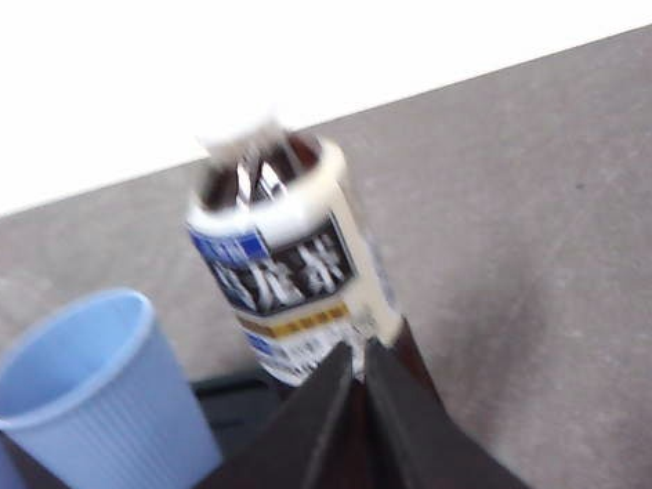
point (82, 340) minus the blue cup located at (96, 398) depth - 63 millimeters
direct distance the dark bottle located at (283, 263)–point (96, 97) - 633 millimeters
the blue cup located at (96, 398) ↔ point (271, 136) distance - 141 millimeters
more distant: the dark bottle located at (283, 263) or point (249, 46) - Point (249, 46)
